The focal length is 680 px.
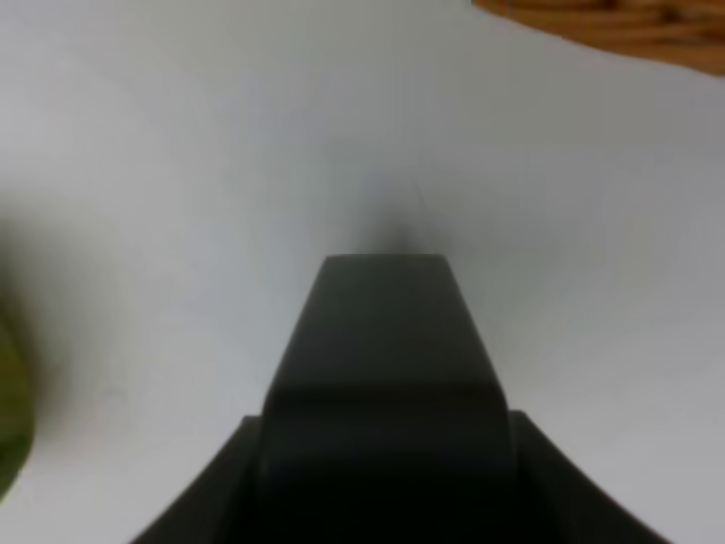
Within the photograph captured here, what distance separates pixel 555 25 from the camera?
18.6 centimetres

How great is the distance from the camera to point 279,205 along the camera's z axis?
0.197m

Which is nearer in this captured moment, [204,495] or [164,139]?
[204,495]

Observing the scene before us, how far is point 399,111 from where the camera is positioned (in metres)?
0.193

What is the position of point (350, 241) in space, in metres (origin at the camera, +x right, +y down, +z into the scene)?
(-0.003, -0.010, 0.201)

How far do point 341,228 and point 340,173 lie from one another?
1.6cm

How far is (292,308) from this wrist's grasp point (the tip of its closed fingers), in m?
0.091

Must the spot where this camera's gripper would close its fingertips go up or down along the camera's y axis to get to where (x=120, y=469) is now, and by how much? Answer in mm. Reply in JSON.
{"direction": "down", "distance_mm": 29}

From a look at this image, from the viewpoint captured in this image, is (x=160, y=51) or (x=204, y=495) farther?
(x=160, y=51)

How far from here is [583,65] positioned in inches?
7.59

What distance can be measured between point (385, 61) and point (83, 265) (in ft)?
0.341

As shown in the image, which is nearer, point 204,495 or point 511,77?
point 204,495

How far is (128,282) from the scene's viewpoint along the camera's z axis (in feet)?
0.658

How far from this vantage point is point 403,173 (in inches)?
7.77

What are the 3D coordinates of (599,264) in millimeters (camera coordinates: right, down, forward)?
(72, -4, 207)

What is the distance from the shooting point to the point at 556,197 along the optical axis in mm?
201

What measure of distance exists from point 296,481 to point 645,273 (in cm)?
15.4

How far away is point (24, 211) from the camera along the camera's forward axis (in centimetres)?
19.4

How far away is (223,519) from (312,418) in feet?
0.053

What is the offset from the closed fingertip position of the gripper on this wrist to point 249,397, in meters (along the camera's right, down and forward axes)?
(-0.039, 0.006, 0.090)

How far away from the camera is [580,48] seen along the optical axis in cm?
19.2

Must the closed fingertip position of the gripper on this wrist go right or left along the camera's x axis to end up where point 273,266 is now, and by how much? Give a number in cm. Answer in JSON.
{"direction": "left", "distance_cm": 3.1}

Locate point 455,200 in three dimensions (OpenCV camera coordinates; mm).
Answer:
(28, -23, 200)

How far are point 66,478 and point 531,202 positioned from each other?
16.6cm

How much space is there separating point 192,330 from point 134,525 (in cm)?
6.9
